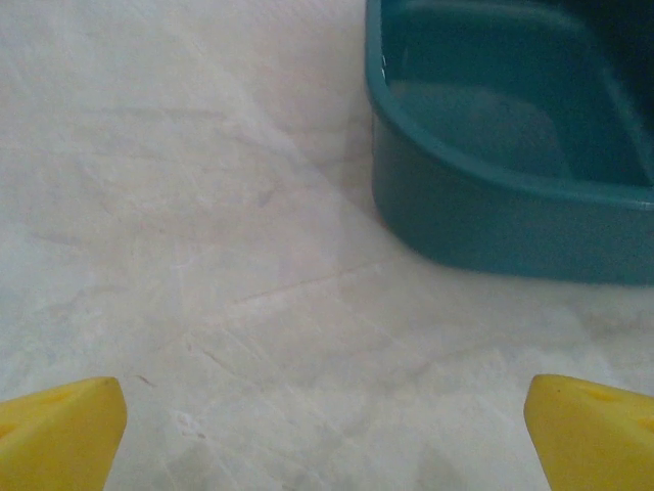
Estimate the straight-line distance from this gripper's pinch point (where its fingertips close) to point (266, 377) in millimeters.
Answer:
50

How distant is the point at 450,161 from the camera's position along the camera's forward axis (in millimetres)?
108

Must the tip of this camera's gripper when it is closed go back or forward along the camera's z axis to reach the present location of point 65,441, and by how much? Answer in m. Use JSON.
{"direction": "back", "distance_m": 0.020}

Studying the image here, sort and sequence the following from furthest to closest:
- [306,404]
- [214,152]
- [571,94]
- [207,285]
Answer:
[571,94], [214,152], [207,285], [306,404]

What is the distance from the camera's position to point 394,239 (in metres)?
0.17

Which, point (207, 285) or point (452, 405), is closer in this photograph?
point (452, 405)

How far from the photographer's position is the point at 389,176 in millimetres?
139

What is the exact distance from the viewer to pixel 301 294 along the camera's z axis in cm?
15.6

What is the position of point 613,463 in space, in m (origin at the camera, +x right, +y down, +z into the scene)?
(0.049, 0.037, 0.067)

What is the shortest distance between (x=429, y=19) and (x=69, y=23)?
0.24 metres

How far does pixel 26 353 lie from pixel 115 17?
8.99 inches

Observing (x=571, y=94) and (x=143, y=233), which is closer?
(x=143, y=233)

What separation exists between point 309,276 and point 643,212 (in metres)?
0.11

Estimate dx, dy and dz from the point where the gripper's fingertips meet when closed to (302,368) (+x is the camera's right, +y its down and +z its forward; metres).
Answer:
(-0.007, 0.007, 0.047)

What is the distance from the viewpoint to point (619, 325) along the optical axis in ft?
0.50

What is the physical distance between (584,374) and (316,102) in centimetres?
17.6

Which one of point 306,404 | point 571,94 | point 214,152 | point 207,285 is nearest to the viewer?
point 306,404

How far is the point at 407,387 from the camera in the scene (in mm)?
137

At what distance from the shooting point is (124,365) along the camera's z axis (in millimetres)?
138

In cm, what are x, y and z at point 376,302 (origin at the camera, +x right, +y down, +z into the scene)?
(2.1, 2.1, 15.5)

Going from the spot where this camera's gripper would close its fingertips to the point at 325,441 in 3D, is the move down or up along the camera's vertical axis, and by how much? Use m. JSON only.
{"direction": "down", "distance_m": 0.027}

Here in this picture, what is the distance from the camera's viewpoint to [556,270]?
14.3 centimetres

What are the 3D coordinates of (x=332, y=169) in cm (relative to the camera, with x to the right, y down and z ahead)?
(0.5, -3.7, 19.3)

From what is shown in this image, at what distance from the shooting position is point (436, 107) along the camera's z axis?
219 mm

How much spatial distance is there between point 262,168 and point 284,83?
0.07 meters

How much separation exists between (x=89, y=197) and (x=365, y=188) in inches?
4.92
